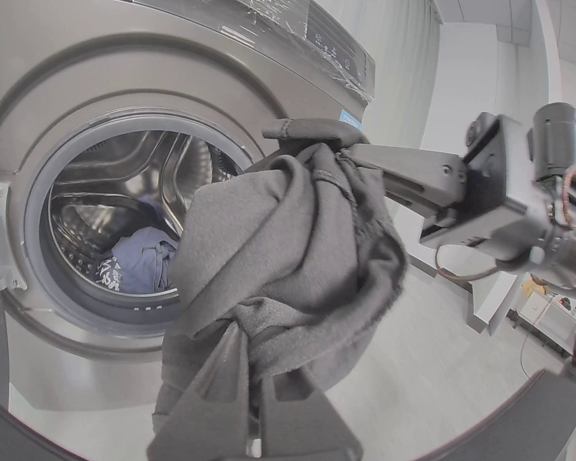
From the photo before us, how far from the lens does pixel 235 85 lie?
7.62 inches

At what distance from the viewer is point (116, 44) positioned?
102 mm

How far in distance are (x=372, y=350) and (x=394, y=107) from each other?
162.0 cm

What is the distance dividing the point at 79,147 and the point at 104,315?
0.240m

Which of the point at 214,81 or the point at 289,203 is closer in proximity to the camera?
the point at 289,203

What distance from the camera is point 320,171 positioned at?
0.108 m

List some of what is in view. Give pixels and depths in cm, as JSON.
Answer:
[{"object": "garment", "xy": [290, 239], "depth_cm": 8.7}]

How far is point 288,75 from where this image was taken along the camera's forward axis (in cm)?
21.8

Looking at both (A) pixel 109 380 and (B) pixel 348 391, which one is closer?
(A) pixel 109 380

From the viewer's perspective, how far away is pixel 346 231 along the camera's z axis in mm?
98

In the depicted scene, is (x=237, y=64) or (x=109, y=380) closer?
(x=237, y=64)

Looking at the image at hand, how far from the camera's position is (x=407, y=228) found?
7.535 feet

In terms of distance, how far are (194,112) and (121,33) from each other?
0.107 metres

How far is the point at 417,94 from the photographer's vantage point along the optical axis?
162.3 centimetres

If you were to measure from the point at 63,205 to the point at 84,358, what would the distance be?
0.346m

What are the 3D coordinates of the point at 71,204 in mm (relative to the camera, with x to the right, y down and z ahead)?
(-488, -48, 324)

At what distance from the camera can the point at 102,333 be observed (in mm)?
215

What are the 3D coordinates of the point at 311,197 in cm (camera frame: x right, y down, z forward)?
(1.1, -1.5, 9.8)
